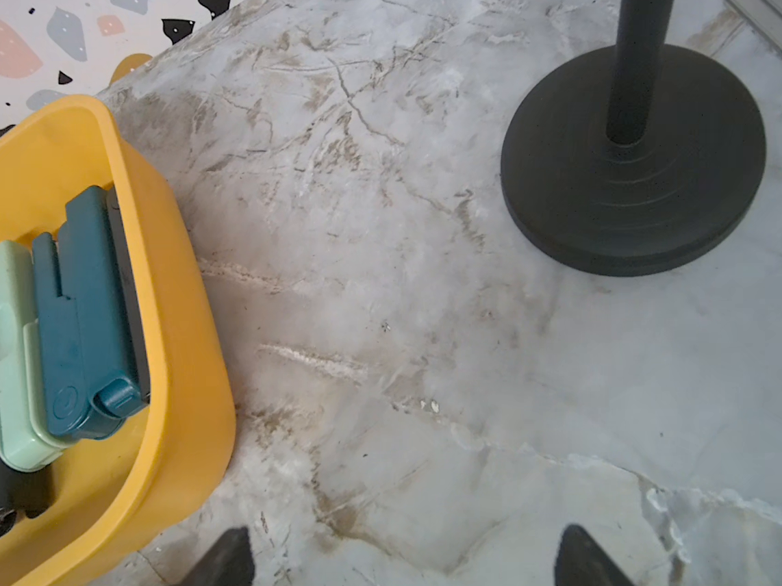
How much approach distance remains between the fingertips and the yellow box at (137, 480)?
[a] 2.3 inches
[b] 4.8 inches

[a] 2.3 inches

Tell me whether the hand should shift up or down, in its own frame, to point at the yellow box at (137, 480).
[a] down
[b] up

[a] down

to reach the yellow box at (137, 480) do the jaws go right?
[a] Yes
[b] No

[b] No

